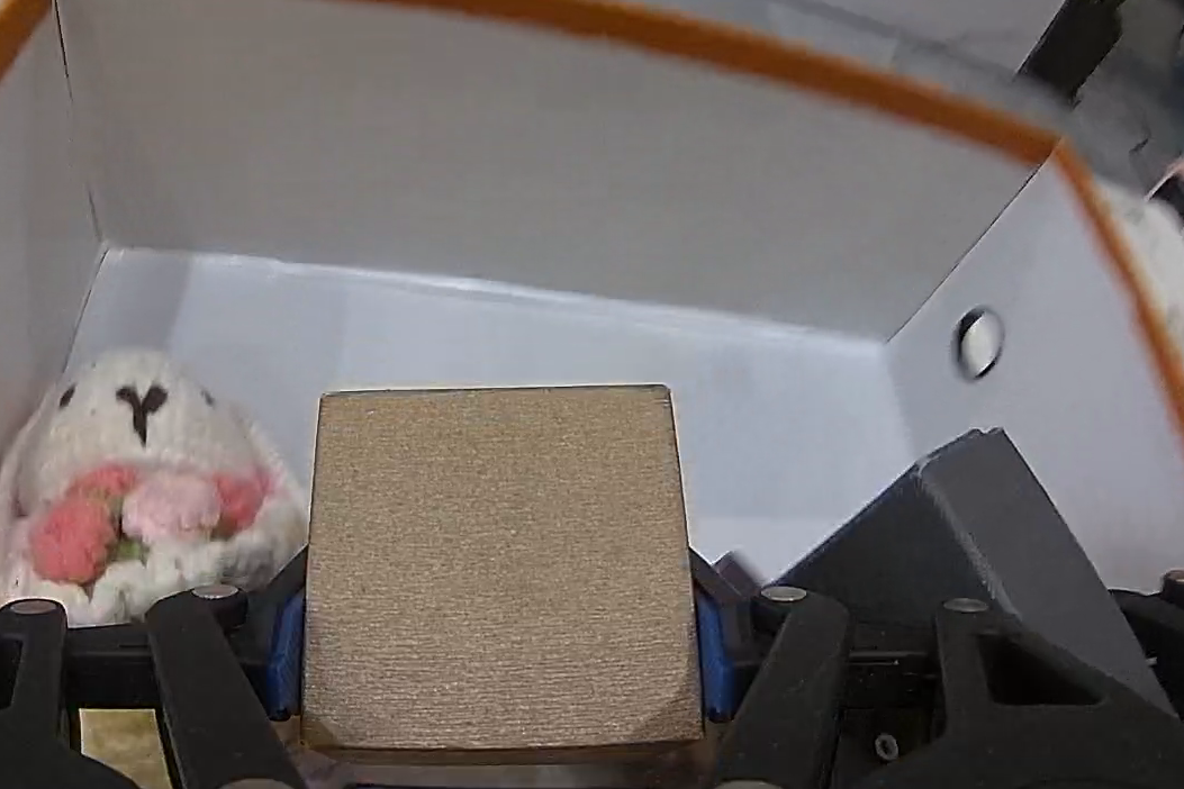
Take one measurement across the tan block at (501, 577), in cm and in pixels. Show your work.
Actual size ≈ 5.4 cm
Edges: (306, 566), (692, 588)
Apparent size = sqrt((692 - 306)^2 + (588 - 566)^2) = 387 px
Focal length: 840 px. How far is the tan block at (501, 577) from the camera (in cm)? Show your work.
Depth = focal length * actual size / apparent size = 840 * 5.4 / 387 = 11.7 cm
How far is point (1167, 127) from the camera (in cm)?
159.3
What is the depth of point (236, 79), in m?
0.20
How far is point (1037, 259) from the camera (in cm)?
22.5
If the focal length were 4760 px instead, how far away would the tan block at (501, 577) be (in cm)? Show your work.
Depth = focal length * actual size / apparent size = 4760 * 5.4 / 387 = 66.4 cm
